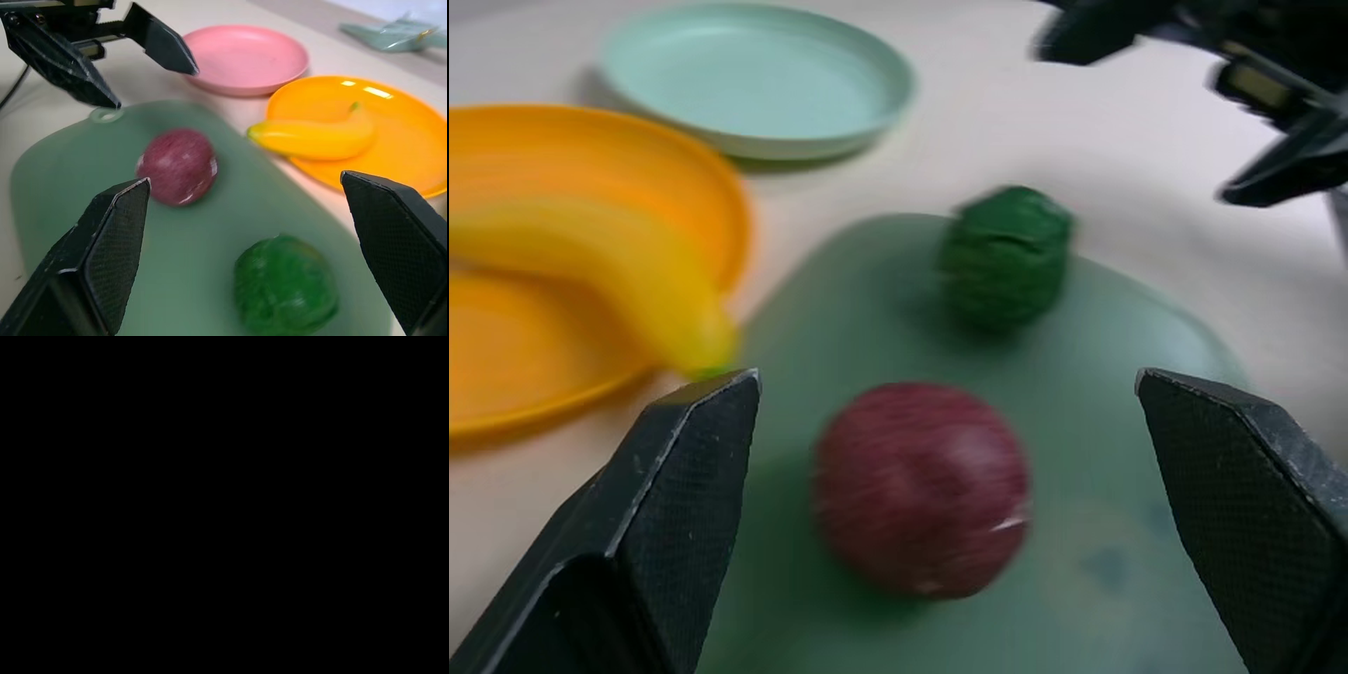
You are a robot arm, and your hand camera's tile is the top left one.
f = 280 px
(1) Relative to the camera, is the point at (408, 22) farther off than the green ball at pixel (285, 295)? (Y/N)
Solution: Y
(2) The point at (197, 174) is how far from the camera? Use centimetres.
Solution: The point at (197, 174) sits about 20.5 centimeters away.
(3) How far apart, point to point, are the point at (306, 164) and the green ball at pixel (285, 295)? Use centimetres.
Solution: About 15.1 centimeters, straight-line.
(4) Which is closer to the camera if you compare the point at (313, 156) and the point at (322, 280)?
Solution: That would be the point at (322, 280).
